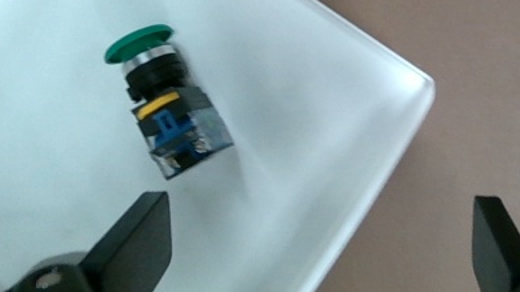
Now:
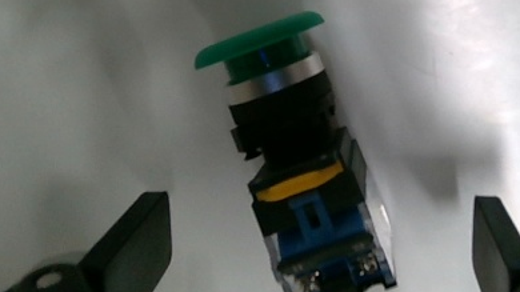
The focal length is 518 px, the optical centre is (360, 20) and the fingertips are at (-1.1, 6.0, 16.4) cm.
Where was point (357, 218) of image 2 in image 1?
[188, 120]
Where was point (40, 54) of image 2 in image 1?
[30, 78]
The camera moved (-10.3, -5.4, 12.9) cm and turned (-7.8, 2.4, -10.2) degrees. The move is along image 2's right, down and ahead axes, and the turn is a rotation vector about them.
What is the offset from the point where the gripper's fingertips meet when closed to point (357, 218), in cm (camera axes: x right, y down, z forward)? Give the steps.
Match in image 1: (188, 120)
Lens distortion: small
Without the rotation = (188, 120) rotated by (7.8, -2.4, 10.2) degrees = (157, 16)
Disparity in y = 16 - 218 = -202 px
Pixels from centre = 16 - 20 = -4 px
Depth = (focal length · move down - pixels from centre · move ahead) / disparity = (518 · (-5.4) - (-4) · 12.9) / (-202) = (-2797.2 - (-51.6)) / (-202) = -2745.6 / (-202) = 13.6 cm
Right of the camera = (x - centre x) · depth / focal length = (357 - 360) · 13.6 / 518 = -0.1 cm
Down from the camera = (y - centre y) · depth / focal length = (218 - 20) · 13.6 / 518 = 5.2 cm
From the fingertips = (right, down, depth) - fingertips = (-0.1, 5.2, 13.6) - (-1.1, 6.0, 16.4) = (1.0, -0.8, -2.8) cm
Would closing now pinch that exact spot? maybe
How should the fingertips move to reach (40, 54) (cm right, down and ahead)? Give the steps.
Match in image 1: (30, 78)
Lens distortion: small
Without the rotation = (30, 78) rotated by (7.8, -2.4, 10.2) degrees = (-1, -55)
Disparity in y = -55 - 54 = -109 px
Pixels from centre = -55 - 20 = -75 px
Depth = (focal length · move down - pixels from centre · move ahead) / disparity = (518 · (-5.4) - (-75) · 12.9) / (-109) = (-2797.2 - (-967.5)) / (-109) = -1829.7 / (-109) = 16.8 cm
Right of the camera = (x - centre x) · depth / focal length = (40 - 360) · 16.8 / 518 = -10.4 cm
Down from the camera = (y - centre y) · depth / focal length = (54 - 20) · 16.8 / 518 = 1.1 cm
From the fingertips = (right, down, depth) - fingertips = (-10.4, 1.1, 16.8) - (-1.1, 6.0, 16.4) = (-9.3, -4.9, 0.4) cm
Would closing now pinch that exact spot? no
